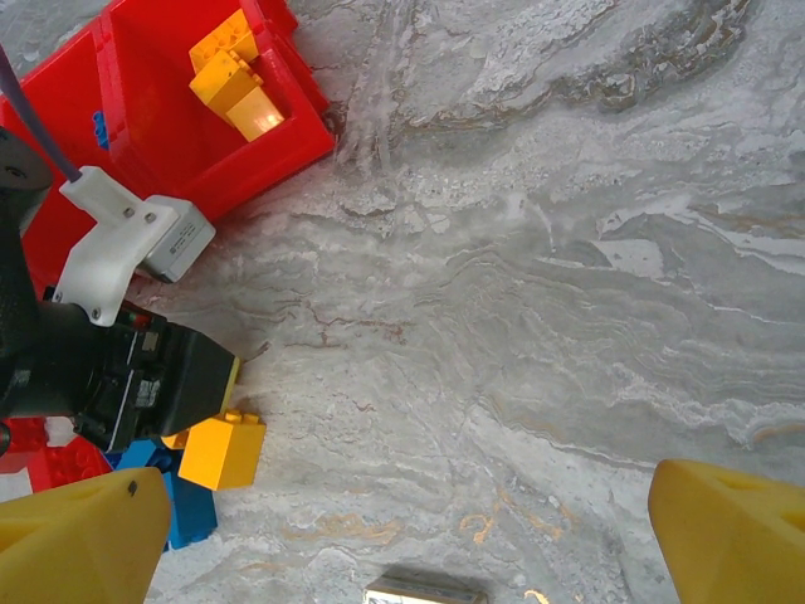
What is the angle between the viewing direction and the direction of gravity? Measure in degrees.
27°
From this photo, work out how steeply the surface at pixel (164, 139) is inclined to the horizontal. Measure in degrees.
90°
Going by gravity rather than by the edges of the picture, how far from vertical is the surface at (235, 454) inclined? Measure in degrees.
3°
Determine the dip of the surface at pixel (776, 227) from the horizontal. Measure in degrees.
0°
